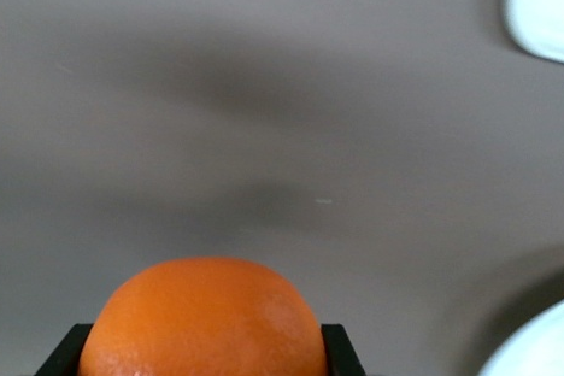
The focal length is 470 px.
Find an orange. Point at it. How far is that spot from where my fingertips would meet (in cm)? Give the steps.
Where the fingertips would meet: at (208, 340), depth ≈ 16.4 cm
Orange: at (203, 357), depth ≈ 11.4 cm
Ahead = object depth - fingertip depth = 11.4 - 16.4 = -5.0 cm
Right of the fingertips ≈ 0.2 cm
Down from the fingertips ≈ -1.5 cm
Distance = √(ahead² + right² + down²) = √((-5.0)² + 0.2² + (-1.5)²) = 5.2 cm
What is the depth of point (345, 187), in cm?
29.4
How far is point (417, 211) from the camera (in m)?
0.302
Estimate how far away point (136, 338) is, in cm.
12.1
